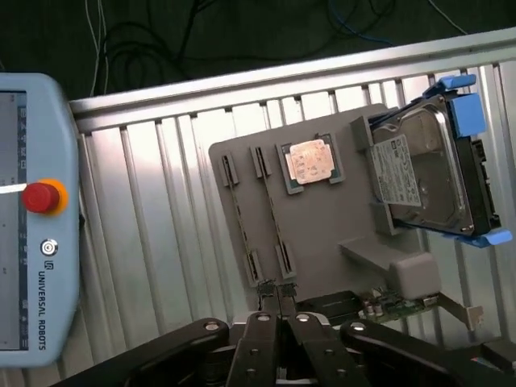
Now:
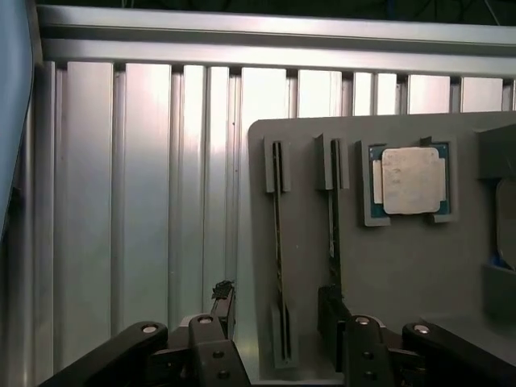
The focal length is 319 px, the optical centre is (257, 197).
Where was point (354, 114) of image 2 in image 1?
[271, 127]
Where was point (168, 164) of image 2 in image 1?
[164, 182]
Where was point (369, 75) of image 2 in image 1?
[276, 101]
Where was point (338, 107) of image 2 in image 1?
[264, 123]
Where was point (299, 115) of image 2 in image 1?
[237, 135]
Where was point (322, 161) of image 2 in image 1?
[253, 161]
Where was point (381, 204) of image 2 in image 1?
[295, 179]
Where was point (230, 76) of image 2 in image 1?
[191, 118]
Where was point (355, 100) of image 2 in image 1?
[270, 118]
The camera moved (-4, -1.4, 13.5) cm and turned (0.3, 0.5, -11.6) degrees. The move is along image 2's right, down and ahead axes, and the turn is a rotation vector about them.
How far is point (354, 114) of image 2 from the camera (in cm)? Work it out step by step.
Same point in image 1: (271, 127)
Lens distortion: small
Without the rotation = (271, 127) rotated by (-0.3, -0.5, 11.6) degrees = (282, 133)
Parallax in x = 282 - 354 = -72 px
Pixels from centre = 282 - 257 = 25 px
Depth = (focal length · move right - pixels from centre · move ahead) / parallax = (319 · (-4) - 25 · 13.5) / (-72) = (-1276 - 337.5) / (-72) = -1613.5 / (-72) = 22.4 cm
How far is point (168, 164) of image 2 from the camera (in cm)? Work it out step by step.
Same point in image 1: (164, 182)
Lens distortion: small
Without the rotation = (164, 182) rotated by (-0.3, -0.5, 11.6) degrees = (166, 165)
Parallax in x = 166 - 168 = -2 px, too small to triangulate
Estimated depth ≈ 21.9 cm
